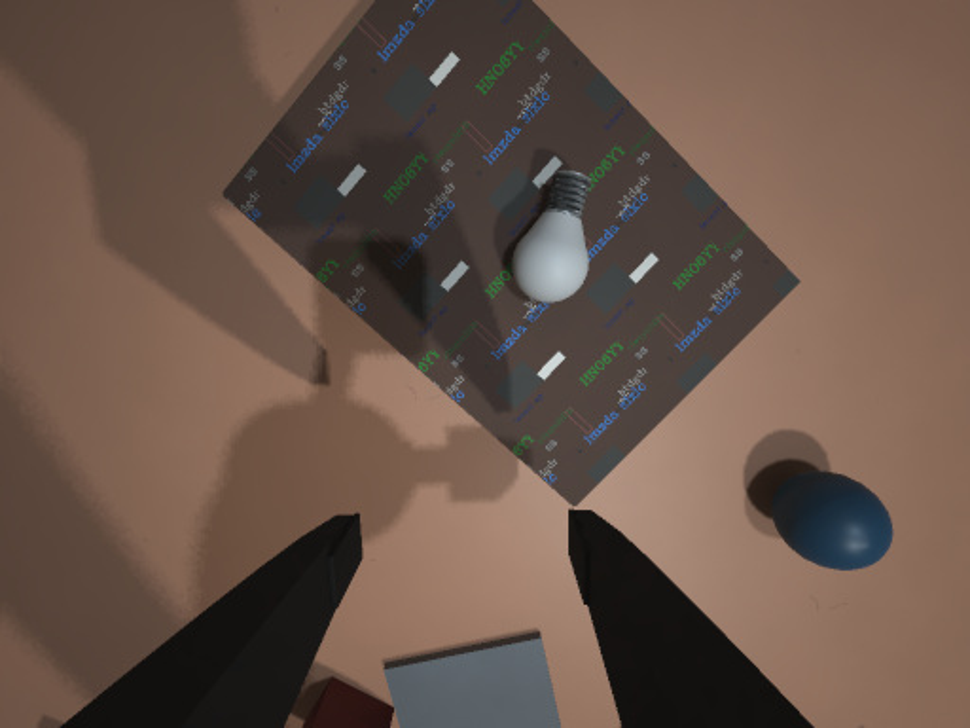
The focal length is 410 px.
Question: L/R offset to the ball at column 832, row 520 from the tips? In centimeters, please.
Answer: Right by 14.2 cm.

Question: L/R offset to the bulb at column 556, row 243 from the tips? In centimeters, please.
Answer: Right by 2.9 cm.

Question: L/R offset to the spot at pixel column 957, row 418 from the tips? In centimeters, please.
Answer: Right by 22.5 cm.

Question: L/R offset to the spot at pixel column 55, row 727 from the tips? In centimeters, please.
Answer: Left by 21.4 cm.

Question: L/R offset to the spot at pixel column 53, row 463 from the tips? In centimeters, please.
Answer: Left by 19.5 cm.

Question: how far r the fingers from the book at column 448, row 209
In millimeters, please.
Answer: About 116 mm.

